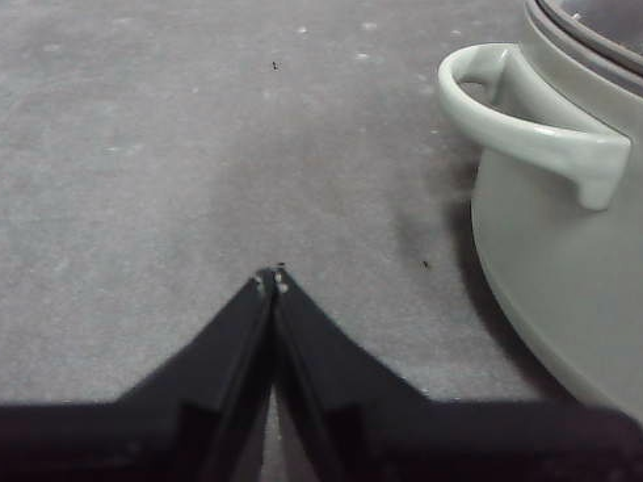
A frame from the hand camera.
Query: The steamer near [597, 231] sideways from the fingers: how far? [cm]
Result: right: 10.0 cm
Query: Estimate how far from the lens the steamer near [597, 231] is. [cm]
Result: about 18.3 cm
